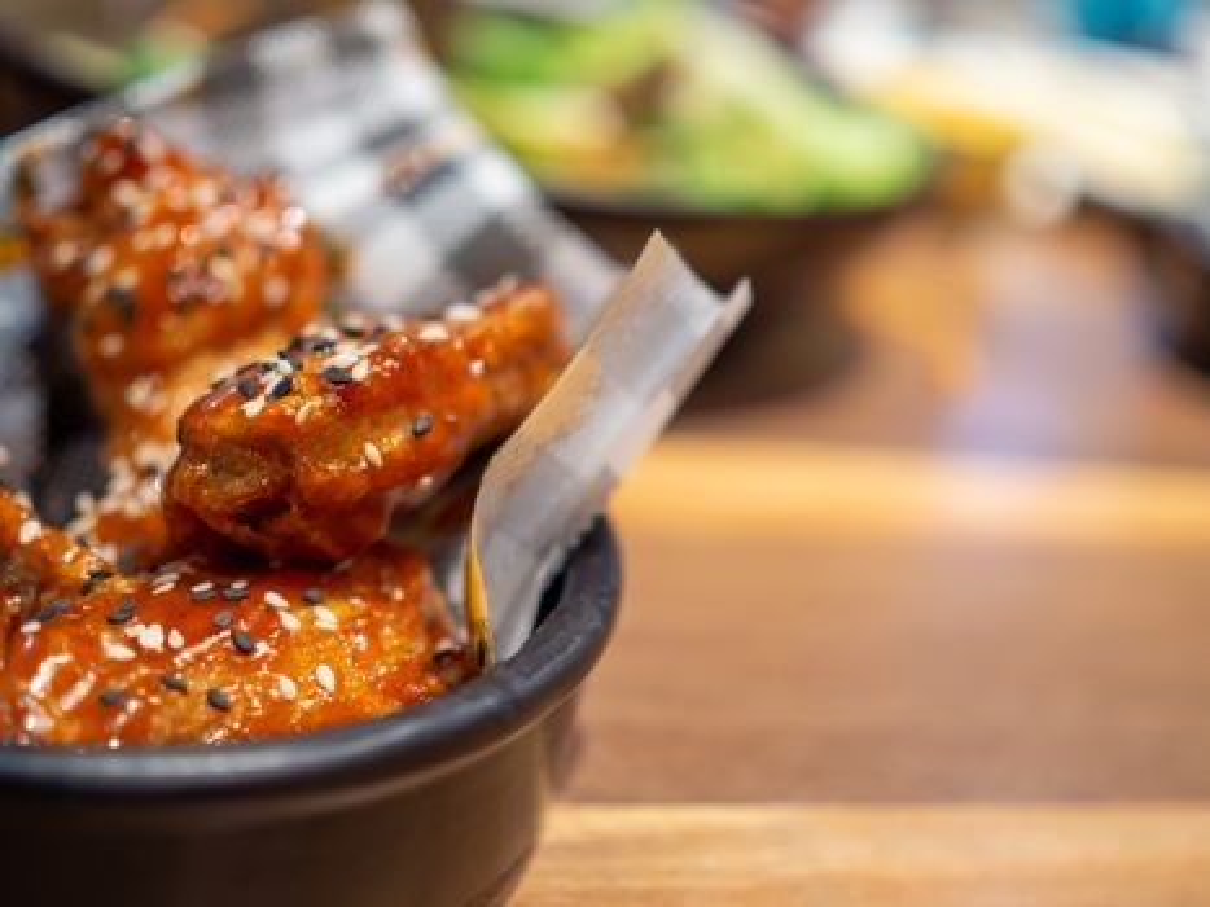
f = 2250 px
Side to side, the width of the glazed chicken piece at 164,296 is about 5cm.
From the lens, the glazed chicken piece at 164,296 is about 41cm away.
